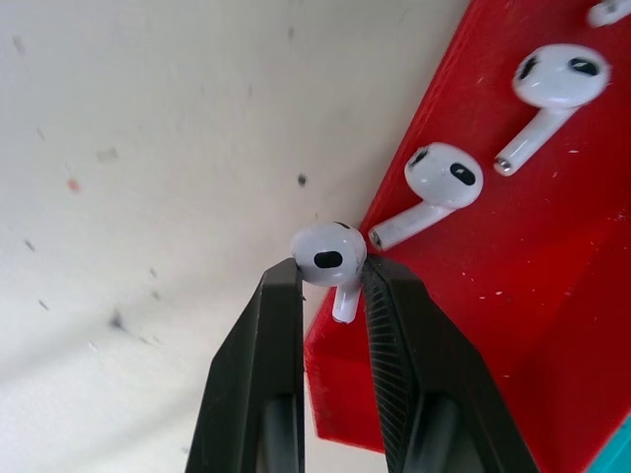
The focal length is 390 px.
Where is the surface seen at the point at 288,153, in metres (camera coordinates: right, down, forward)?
(-0.007, -0.026, 0.116)

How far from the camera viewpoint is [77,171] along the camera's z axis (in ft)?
0.371

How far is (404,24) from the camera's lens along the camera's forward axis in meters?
0.103

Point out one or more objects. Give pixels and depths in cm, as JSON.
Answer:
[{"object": "low red tray", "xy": [514, 296], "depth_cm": 13.4}, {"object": "tiny white earbud", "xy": [329, 261], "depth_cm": 9.7}]

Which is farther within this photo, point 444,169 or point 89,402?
point 89,402

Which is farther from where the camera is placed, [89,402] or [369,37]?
[89,402]

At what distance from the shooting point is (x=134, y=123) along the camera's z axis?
0.109 m

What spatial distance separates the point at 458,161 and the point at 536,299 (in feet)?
0.216

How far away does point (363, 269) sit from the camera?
0.097 metres

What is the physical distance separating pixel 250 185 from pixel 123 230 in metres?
0.042

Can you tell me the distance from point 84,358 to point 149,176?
7.4cm

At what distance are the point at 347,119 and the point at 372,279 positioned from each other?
0.166 ft

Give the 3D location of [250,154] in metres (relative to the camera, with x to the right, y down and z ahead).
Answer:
(-0.018, -0.025, 0.115)

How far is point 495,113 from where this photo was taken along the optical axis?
10.9cm

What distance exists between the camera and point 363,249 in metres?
0.098

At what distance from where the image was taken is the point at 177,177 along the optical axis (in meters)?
0.116

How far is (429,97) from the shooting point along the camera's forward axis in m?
0.107
